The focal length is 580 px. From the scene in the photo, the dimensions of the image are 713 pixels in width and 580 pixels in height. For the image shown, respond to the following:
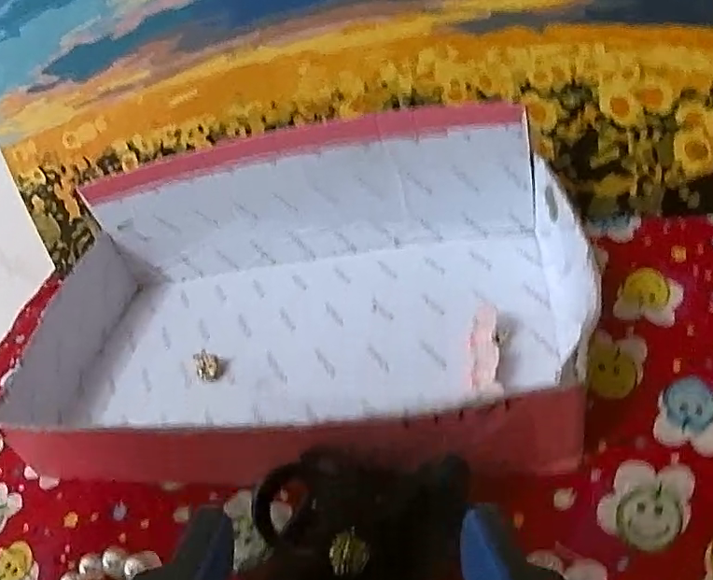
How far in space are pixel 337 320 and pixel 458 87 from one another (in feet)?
0.484

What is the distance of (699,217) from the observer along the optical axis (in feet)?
1.020

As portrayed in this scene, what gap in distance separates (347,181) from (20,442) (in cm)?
22.4

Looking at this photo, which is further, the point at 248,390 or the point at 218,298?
the point at 218,298

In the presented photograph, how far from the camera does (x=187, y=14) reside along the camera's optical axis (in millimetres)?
305

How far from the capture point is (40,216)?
40.5 centimetres

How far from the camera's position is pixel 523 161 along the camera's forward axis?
0.949 ft

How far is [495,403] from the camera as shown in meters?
0.181

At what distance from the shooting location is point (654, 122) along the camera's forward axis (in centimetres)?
28.9

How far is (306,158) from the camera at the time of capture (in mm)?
311

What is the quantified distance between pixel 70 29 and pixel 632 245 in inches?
14.66

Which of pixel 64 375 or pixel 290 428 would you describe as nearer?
pixel 290 428

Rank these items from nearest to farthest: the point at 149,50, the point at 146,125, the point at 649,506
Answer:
the point at 649,506
the point at 149,50
the point at 146,125

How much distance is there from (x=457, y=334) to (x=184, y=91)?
22.2 cm

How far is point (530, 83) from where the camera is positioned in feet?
0.971

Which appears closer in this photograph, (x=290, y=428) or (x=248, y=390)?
(x=290, y=428)

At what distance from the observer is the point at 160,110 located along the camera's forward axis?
344 mm

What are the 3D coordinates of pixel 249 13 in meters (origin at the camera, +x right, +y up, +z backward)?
(-0.060, 0.162, -0.301)

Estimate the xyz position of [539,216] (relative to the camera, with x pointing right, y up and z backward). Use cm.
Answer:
(10.1, 4.2, -30.4)

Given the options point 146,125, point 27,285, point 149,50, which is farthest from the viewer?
point 27,285

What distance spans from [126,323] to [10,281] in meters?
0.277

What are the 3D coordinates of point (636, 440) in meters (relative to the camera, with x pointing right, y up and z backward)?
(0.113, -0.057, -0.206)

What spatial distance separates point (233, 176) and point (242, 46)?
79 mm
